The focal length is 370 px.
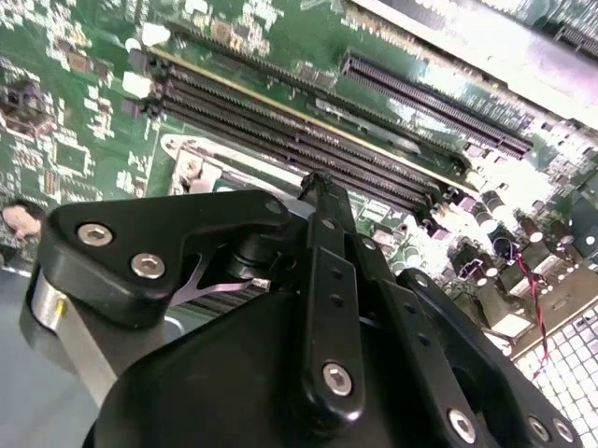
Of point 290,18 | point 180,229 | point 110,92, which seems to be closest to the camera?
point 180,229

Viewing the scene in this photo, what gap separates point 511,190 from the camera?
18.4 cm

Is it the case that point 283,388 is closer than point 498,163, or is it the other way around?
point 283,388

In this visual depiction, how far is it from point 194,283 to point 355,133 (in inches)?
3.24

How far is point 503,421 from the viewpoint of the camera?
83mm

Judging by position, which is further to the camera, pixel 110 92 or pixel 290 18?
pixel 110 92

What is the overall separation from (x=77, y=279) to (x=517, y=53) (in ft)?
0.345

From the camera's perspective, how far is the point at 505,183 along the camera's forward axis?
18.1 centimetres

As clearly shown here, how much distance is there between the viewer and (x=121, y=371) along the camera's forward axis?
0.065 meters

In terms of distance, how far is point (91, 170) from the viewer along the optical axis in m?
0.189

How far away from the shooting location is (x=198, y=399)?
2.29 inches

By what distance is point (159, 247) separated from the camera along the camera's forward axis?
8.0 cm

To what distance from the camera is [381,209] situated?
0.637 feet

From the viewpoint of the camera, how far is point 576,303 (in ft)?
0.596

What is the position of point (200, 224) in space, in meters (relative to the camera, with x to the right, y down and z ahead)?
(-0.024, 0.001, 0.093)

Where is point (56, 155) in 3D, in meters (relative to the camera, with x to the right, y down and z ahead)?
(-0.122, -0.033, 0.185)

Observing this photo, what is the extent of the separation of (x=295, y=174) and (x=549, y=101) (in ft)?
0.371

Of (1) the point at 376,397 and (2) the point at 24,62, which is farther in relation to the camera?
(2) the point at 24,62

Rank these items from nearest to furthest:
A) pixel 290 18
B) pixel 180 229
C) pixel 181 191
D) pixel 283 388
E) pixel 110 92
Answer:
pixel 283 388, pixel 180 229, pixel 290 18, pixel 110 92, pixel 181 191

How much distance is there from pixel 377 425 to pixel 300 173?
0.132 m

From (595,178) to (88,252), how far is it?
0.212 m

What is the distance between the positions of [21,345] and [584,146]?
0.301 m

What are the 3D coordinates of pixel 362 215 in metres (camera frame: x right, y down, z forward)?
(0.034, -0.003, 0.196)
